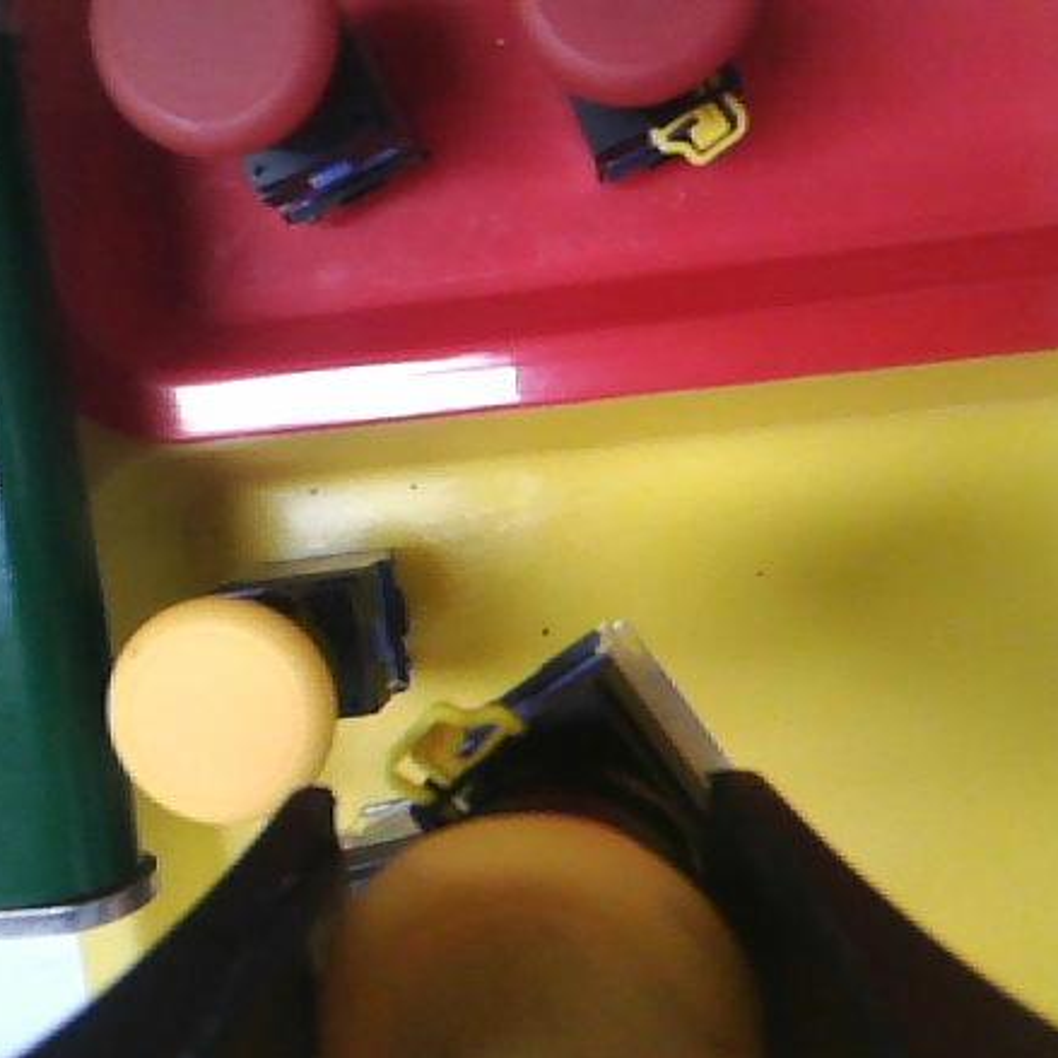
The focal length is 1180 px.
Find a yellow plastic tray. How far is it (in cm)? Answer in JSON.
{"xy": [974, 601], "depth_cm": 25.8}
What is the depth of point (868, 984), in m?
0.077
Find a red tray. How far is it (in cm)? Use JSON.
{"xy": [965, 179], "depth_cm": 24.3}
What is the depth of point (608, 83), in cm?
17.6
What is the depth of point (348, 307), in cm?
25.6
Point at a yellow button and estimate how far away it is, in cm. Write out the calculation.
Pixel: (220, 704)
Endpoints: (133, 779), (307, 638)
Span in the image = sqrt((307 - 133)**2 + (779 - 638)**2) = 224 px
Real span ~ 3.8 cm
Distance from the camera = focal length * real span / span in the image = 1180 * 3.8 / 224 = 20.0 cm
